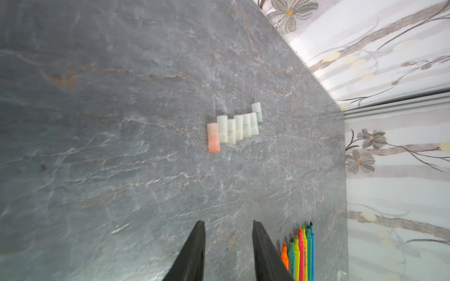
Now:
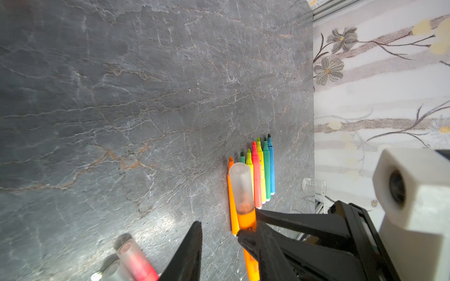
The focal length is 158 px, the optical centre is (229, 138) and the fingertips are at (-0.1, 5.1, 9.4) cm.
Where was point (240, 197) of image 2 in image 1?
out of view
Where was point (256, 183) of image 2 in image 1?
[301, 270]
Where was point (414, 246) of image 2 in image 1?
out of view
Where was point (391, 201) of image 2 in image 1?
out of view
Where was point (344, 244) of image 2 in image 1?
out of view
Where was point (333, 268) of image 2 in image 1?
out of view
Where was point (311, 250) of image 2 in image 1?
out of view
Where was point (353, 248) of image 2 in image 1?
out of view
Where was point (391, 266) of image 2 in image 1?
out of view
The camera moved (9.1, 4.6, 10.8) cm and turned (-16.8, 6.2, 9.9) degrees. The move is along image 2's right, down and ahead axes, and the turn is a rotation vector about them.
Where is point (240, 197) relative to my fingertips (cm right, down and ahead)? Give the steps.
Match in image 1: out of view, so can't triangulate
Depth ~ 11.2 cm
Right of the camera ~ 0.7 cm
Down from the camera ~ 3.9 cm
From the fingertips = (right, down, depth) - fingertips = (0.7, 3.9, 11.2) - (-0.1, 5.1, 9.4) = (0.8, -1.2, 1.8) cm
Between the fingers? no
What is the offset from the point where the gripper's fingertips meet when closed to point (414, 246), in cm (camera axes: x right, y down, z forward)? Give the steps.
Match in image 1: out of view, so can't triangulate
Depth ~ 8.8 cm
Right of the camera ~ 10.3 cm
Down from the camera ~ 5.6 cm
From the fingertips = (right, down, depth) - fingertips = (10.3, 5.6, 8.8) - (-0.1, 5.1, 9.4) = (10.4, 0.5, -0.6) cm
Between the fingers? no
